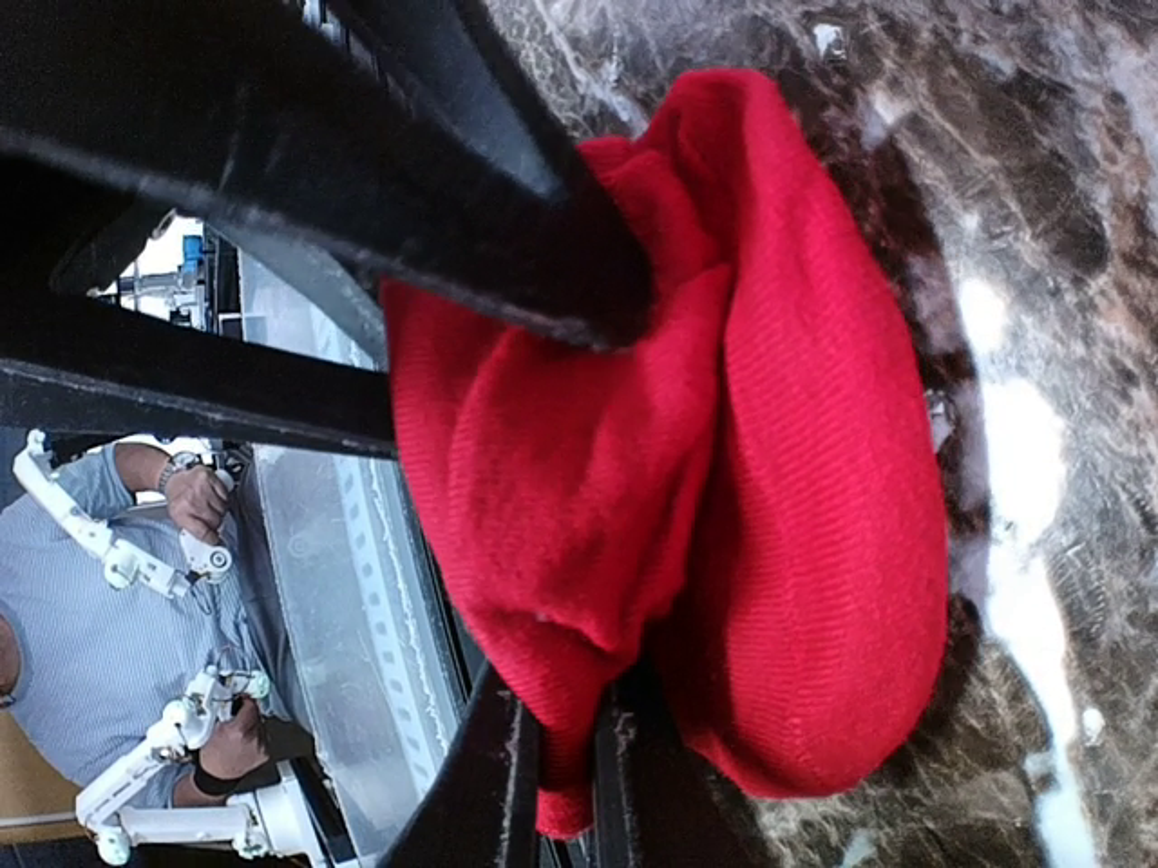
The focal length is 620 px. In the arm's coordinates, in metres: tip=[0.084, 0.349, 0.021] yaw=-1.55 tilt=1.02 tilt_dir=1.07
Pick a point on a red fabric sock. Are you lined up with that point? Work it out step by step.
Red fabric sock: at (717, 489)
Spot straight below the gripper: (645, 629)
Gap right in the picture ≈ 0.020 m
Gap up in the picture ≈ 0.027 m
Picture right, in the arm's axes = (cos(yaw), sin(yaw)) = (cos(-1.55), sin(-1.55)) = (0.021, -1.000)
Picture up, in the arm's axes = (-sin(yaw), cos(yaw)) = (1.000, 0.021)
Move = gap right × picture right + gap up × picture up = 0.020 × (0.021, -1.000) + 0.027 × (1.000, 0.021) = (0.027, -0.019) m
New position = tip + move = (0.084, 0.349) + (0.027, -0.019) = (0.111, 0.330) m
Length of the move = √(0.027² + (-0.019)²) = 0.033 m
Lined up (within 0.02 m)? 0.033 ≥ 0.02, so no
